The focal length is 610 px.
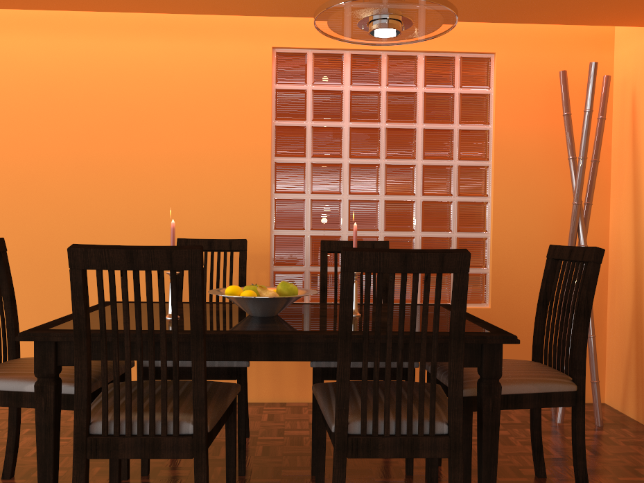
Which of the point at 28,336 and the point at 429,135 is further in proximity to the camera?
the point at 429,135

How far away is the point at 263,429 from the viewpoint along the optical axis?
257 cm

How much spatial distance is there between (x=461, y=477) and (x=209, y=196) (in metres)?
1.94

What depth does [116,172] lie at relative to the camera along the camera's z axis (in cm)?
293

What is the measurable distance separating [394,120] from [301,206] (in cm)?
62

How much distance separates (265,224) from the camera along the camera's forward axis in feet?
9.73

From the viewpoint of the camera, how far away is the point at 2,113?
2910mm

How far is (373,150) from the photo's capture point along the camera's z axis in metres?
3.00

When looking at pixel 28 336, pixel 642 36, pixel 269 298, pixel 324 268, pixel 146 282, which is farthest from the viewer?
pixel 642 36

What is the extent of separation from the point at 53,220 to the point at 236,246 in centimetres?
105

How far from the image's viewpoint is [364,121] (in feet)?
9.81

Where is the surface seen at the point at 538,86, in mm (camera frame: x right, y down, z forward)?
(1056, -758, 3010)

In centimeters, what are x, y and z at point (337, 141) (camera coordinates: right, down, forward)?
(8, -49, 299)

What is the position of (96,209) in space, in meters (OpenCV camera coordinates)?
(-1.08, -0.15, 2.93)

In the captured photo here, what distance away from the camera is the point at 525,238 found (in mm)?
3020

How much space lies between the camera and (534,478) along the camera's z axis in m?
2.09

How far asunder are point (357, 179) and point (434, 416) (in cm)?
176

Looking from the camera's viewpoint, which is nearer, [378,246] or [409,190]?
[378,246]

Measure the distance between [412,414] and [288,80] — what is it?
2.01 metres

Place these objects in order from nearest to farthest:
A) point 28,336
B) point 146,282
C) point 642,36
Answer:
point 146,282
point 28,336
point 642,36

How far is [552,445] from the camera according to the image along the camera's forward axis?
2.42m

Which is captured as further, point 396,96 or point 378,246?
point 396,96

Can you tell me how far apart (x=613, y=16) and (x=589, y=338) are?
4.43ft
